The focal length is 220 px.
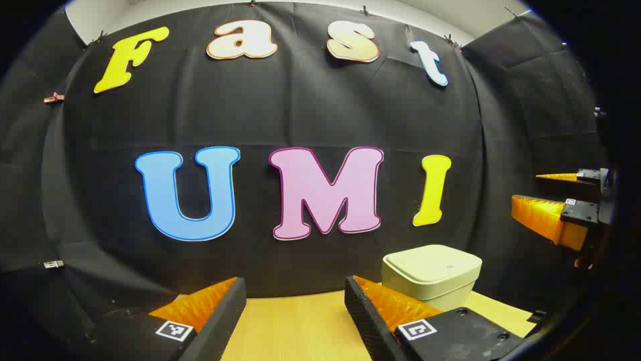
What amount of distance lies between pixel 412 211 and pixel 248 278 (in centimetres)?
60.5

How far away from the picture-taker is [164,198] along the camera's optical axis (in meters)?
0.502

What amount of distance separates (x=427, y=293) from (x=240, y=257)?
1.770ft

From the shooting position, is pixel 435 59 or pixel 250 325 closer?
pixel 250 325

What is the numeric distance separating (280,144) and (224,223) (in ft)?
0.998

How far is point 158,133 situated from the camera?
479mm

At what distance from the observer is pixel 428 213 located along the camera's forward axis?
0.699 metres

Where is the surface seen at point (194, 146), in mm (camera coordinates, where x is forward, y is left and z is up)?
(520, 351, 113)

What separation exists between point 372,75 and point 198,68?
0.579m

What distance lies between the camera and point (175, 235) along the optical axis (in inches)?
20.27

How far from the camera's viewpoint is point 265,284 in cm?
62.4

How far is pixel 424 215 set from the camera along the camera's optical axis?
0.695 metres

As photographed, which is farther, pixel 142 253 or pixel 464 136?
pixel 464 136

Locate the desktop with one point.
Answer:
(290, 352)

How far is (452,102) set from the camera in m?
0.720

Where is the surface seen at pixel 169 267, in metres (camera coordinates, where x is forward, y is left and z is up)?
(0.531, 0.501, -0.342)

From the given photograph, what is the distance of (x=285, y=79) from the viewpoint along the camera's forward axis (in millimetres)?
576
